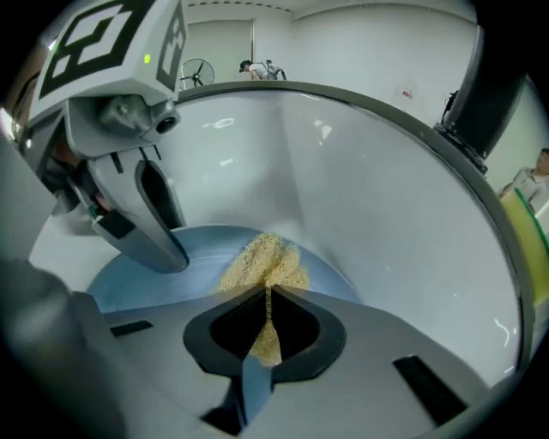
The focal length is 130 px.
(1) Looking at this photo, what's the depth of the spot at pixel x=214, y=106? (in centimeters) Format: JSON
Solution: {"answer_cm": 12.8}
(2) Looking at this photo, what's the depth of the spot at pixel x=231, y=103? (in centimeters) Format: JSON
Solution: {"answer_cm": 13.2}
(3) Looking at this photo, what's the depth of the spot at pixel x=265, y=268? (in centimeters) Format: JSON
Solution: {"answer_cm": 11.0}
(4) Looking at this photo, what's the depth of the spot at pixel x=249, y=124? (in centimeters) Format: JSON
Solution: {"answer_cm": 14.5}
